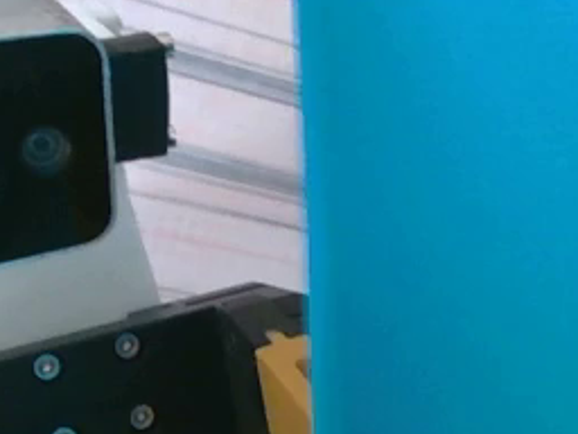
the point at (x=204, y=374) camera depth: 7 inches
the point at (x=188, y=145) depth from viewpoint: 26 inches
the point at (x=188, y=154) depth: 26 inches
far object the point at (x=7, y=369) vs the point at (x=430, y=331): the point at (x=7, y=369)
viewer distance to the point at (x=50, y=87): 6 inches
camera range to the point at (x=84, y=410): 7 inches
